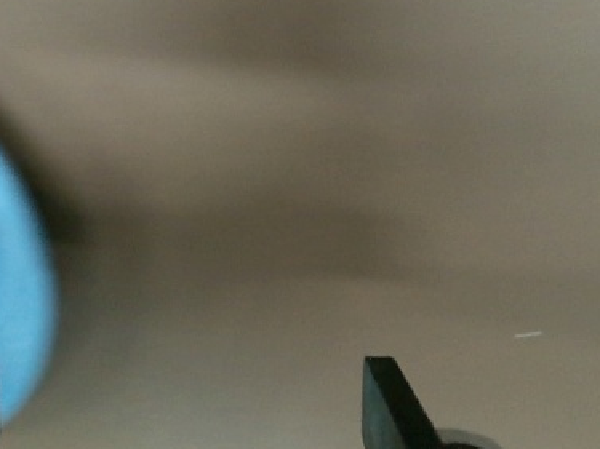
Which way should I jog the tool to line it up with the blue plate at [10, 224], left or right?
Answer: left
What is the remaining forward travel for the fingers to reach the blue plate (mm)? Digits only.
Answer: 66
